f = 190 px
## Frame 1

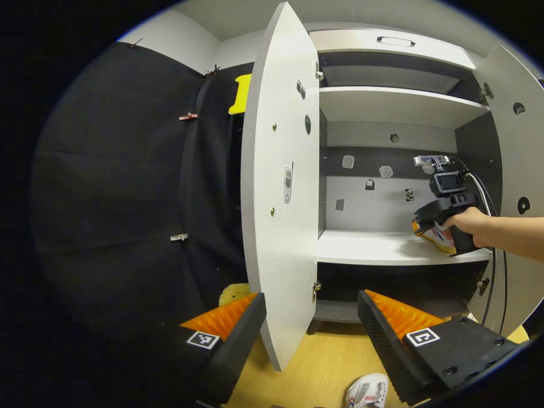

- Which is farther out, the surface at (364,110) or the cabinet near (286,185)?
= surface at (364,110)
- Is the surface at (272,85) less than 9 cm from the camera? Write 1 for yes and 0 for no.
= 0
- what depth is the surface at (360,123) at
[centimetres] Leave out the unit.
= 56.7
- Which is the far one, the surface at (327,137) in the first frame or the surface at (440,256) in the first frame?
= surface at (327,137) in the first frame
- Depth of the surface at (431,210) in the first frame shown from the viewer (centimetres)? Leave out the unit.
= 27.0
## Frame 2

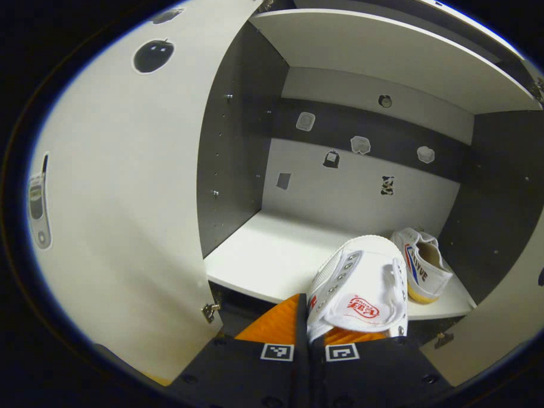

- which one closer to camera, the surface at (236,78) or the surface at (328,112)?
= surface at (236,78)
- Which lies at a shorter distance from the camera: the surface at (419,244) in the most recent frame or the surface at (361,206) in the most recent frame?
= surface at (419,244) in the most recent frame
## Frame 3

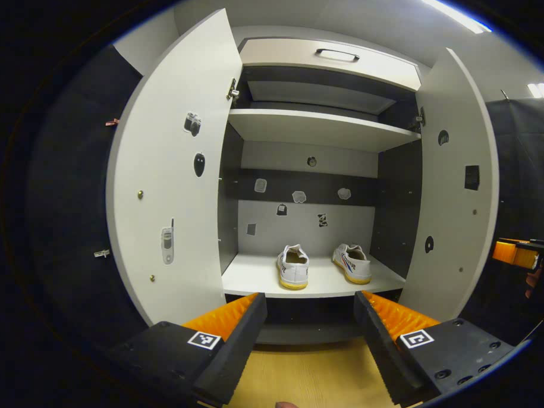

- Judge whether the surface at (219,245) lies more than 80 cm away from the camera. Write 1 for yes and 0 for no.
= 0
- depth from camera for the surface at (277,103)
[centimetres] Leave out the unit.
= 61.9
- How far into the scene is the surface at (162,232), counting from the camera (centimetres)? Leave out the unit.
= 19.6
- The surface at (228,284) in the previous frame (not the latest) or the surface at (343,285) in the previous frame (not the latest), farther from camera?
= surface at (228,284) in the previous frame (not the latest)
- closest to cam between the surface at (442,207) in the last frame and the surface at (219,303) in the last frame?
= surface at (442,207) in the last frame
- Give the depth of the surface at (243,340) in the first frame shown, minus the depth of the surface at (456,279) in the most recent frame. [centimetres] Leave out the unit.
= -10.8
